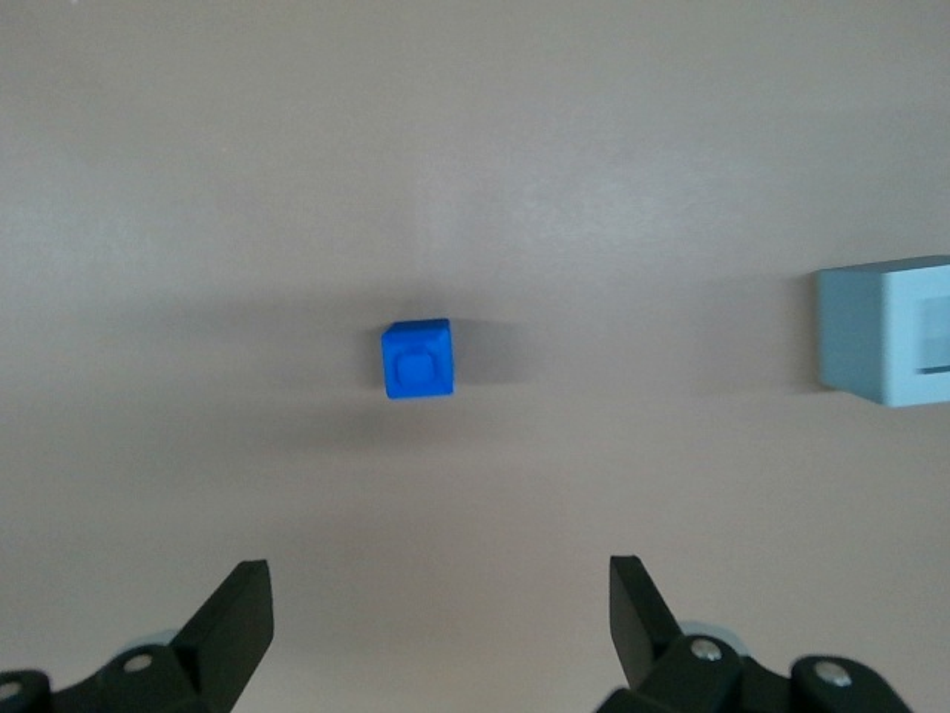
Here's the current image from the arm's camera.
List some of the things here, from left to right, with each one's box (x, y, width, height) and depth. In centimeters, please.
blue cube: [381, 319, 73, 81]; 37.7 cm
blue cube: [818, 255, 132, 152]; 37.0 cm

